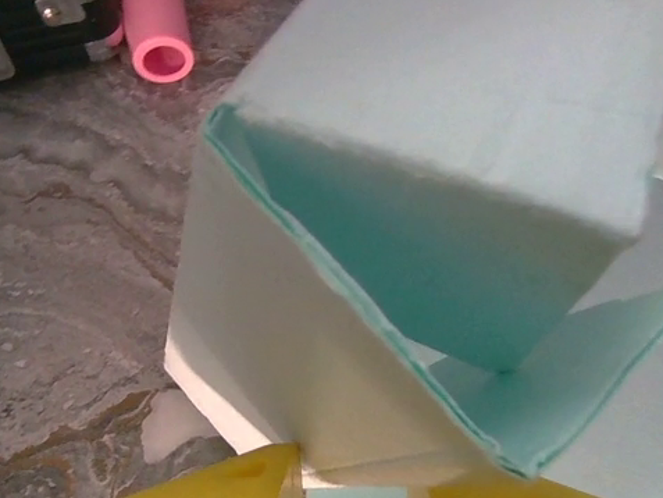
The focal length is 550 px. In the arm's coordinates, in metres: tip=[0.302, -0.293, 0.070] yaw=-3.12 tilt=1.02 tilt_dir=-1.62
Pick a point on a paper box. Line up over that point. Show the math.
Paper box: at (448, 113)
Where the gripper would land: (350, 473)
Gap right in the image ≈ 0.002 m
Gap up in the image ≈ 0.020 m
Image right, in the arm's axes = (cos(yaw), sin(yaw)) = (cos(-3.12), sin(-3.12)) = (-1.000, -0.022)
Image up, in the arm's axes = (-sin(yaw), cos(yaw)) = (0.022, -1.000)
Move = gap right × image right + gap up × image up = 0.002 × (-1.000, -0.022) + 0.020 × (0.022, -1.000) = (-0.002, -0.020) m
Goal = tip + move = (0.302, -0.293) + (-0.002, -0.020) = (0.300, -0.313) m
Length of the move = √((-0.002)² + (-0.020)²) = 0.02010 m
Lined up to begin with (within 0.02 m)? 0.02010 ≥ 0.02, so no
